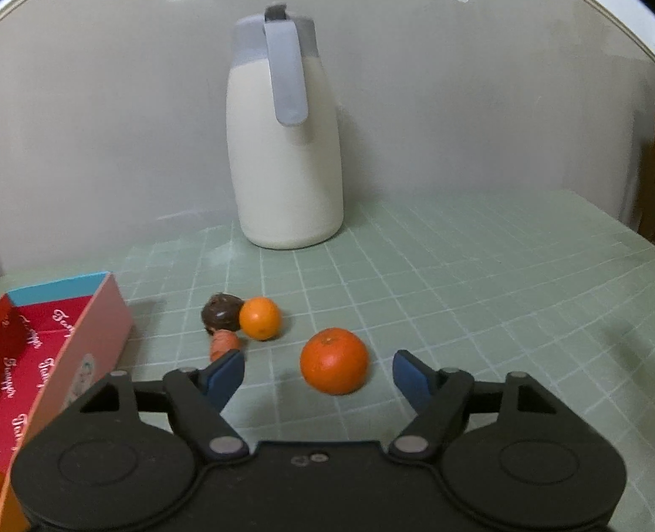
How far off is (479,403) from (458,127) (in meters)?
0.502

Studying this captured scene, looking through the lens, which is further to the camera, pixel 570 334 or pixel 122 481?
pixel 570 334

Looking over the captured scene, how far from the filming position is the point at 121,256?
0.374m

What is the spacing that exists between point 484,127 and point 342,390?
51.5 cm

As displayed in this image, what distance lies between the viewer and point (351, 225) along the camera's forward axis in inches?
15.78

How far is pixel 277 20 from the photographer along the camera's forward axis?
0.727ft

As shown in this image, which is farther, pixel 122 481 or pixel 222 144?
pixel 222 144

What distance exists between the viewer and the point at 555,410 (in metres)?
0.066

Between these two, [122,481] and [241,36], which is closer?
[122,481]

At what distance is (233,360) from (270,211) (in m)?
0.223

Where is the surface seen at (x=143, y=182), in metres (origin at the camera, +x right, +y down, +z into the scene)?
(-0.281, -0.131, 0.409)

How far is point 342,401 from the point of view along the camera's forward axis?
17.8cm

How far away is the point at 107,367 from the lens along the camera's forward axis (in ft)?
0.608

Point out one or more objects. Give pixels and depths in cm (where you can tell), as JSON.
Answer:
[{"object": "red open box", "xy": [54, 357]}, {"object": "dark brown fruit", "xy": [221, 318], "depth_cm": 22.6}, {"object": "large orange", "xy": [334, 360], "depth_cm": 17.0}, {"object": "small reddish fruit", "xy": [223, 345]}, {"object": "tall cream jug", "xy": [284, 134], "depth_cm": 27.8}]

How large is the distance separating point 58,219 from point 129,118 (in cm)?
22.4

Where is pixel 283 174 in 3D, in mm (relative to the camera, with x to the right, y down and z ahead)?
(-44, -91, 301)

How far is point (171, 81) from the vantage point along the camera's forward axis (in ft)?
1.148

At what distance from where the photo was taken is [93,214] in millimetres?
409
